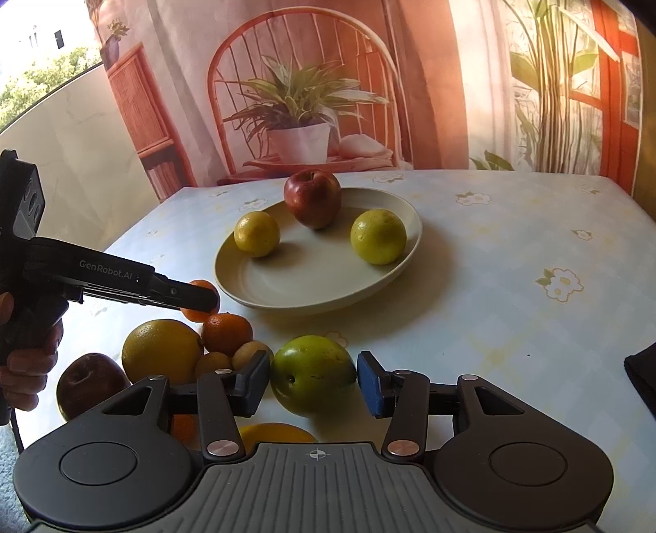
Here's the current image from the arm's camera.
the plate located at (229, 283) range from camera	26.6 centimeters
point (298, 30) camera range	40.0 centimeters
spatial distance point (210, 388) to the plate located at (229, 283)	18.8 centimeters
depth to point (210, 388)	8.6 centimeters
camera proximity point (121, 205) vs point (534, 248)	point (534, 248)
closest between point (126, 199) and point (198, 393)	point (198, 393)
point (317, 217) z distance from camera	30.3 centimeters
